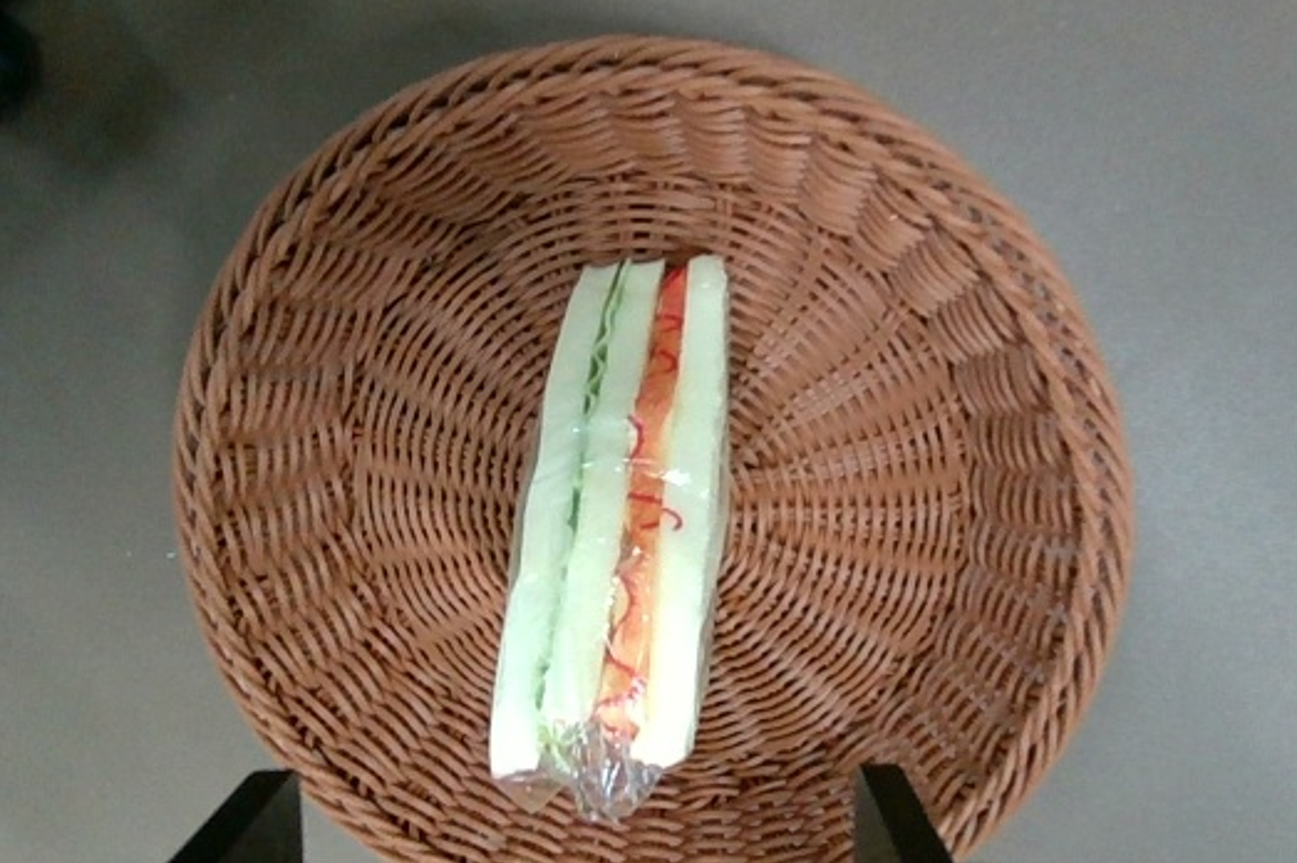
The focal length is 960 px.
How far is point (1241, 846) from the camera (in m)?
0.357
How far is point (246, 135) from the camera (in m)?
0.328
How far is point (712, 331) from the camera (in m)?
0.278
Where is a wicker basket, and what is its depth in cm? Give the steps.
Location: (958, 291)
Edge pixels: (246, 714), (1054, 269)
Size in the image = √((1054 − 246)² + (714 − 269)²) = 922 px
Actual size ≈ 29.1 cm
Distance = focal length × actual size / size in the image = 960 × 29.1 / 922 = 30.3 cm
